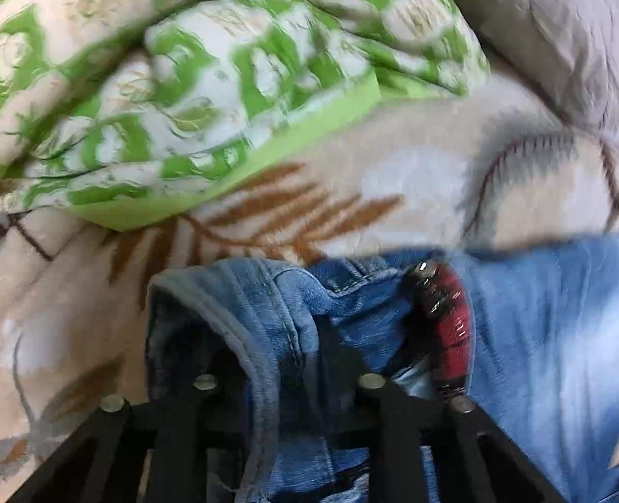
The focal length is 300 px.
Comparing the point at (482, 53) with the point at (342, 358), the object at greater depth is the point at (482, 53).
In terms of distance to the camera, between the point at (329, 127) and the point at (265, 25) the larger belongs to the point at (329, 127).
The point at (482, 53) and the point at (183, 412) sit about 32 centimetres from each other.
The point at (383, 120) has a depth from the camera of 17 centimetres.
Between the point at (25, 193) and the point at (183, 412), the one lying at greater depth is the point at (25, 193).
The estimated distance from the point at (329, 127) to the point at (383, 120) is 4 centimetres.
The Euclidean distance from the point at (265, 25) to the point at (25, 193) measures 15 centimetres.
